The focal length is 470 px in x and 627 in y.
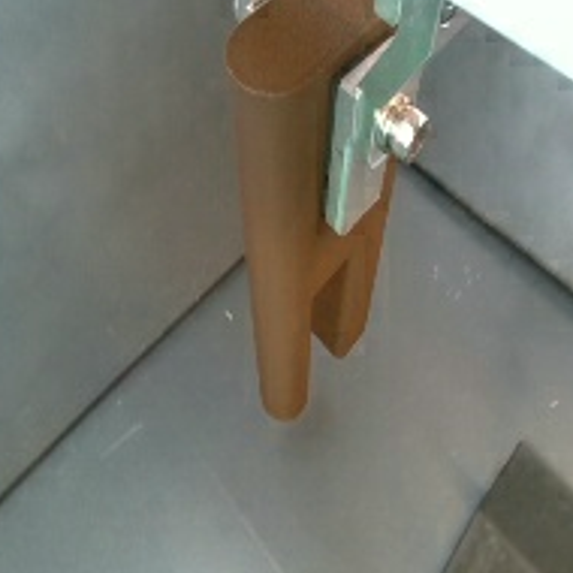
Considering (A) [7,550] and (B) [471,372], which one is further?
(B) [471,372]

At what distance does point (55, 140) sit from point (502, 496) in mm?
313

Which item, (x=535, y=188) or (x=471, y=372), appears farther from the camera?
(x=535, y=188)

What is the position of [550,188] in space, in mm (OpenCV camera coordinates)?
(196, -55, 349)

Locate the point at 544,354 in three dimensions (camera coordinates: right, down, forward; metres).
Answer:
(0.182, 0.036, 0.333)

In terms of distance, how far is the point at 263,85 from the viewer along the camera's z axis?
12.2cm

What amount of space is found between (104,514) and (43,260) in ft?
0.41

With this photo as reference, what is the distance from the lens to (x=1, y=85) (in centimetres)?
27.3

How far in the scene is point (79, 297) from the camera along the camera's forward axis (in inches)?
12.02

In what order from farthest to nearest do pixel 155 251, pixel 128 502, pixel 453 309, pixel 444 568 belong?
pixel 453 309 > pixel 155 251 > pixel 128 502 > pixel 444 568

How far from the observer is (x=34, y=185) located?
0.940 ft

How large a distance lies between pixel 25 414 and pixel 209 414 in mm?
114

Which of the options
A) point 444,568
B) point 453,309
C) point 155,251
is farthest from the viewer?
point 453,309

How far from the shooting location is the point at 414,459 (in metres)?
0.30

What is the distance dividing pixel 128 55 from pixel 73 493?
21.5 cm

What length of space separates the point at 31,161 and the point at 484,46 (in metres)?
0.34

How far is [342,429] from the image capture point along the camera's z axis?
1.027 ft

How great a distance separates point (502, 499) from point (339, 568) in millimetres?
99

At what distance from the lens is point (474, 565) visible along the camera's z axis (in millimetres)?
270

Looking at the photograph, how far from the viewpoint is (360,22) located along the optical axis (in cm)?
13.1

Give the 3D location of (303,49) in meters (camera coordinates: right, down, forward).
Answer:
(0.004, -0.048, 0.125)

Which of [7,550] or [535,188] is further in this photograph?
[535,188]

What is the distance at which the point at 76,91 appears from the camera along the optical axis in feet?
0.97
